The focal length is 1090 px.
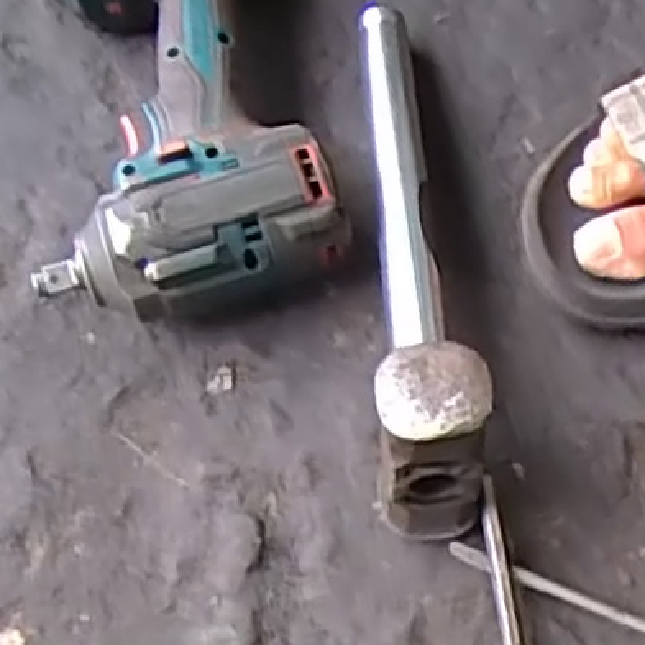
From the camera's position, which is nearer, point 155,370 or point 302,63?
point 155,370

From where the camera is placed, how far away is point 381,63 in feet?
1.765

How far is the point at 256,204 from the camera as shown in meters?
0.466

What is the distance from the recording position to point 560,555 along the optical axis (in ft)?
1.509

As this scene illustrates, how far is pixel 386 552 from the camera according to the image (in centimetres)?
46.4

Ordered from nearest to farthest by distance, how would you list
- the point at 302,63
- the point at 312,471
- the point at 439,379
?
the point at 439,379 → the point at 312,471 → the point at 302,63

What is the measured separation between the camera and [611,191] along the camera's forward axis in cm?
50.0

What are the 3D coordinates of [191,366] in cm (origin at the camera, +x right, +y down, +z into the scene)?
(-6.1, 2.1, 51.1)

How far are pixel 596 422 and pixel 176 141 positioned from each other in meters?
0.226

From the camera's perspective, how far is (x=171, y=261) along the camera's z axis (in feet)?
1.516

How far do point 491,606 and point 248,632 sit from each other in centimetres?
10.1

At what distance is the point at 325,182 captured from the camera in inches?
18.54

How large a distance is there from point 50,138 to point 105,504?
0.620ft

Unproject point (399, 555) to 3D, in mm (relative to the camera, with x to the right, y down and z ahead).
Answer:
(33, 99, 463)

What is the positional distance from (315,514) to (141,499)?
0.078 m

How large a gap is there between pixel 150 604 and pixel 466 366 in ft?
0.577

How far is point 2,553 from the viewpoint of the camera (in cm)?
46.5

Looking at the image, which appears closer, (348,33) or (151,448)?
(151,448)

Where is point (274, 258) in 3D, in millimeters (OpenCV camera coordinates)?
(-21, -28, 477)

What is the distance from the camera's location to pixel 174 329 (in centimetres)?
51.0

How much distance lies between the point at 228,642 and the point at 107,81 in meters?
0.289

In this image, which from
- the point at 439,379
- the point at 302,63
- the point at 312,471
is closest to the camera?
the point at 439,379

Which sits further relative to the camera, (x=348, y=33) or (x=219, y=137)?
(x=348, y=33)
